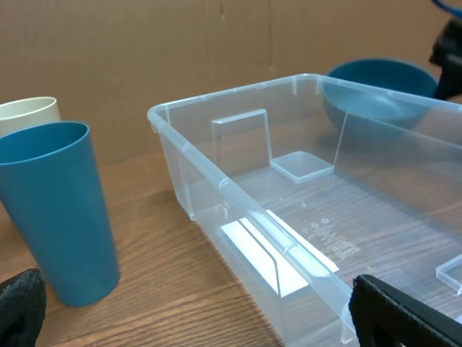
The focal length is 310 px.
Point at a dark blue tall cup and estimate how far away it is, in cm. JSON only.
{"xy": [38, 163], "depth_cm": 22.9}
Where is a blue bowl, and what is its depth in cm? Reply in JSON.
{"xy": [395, 75], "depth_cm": 50.3}
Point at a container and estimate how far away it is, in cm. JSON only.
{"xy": [318, 208], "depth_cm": 40.3}
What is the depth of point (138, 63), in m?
0.55
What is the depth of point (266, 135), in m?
0.51
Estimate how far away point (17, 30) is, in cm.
46.6
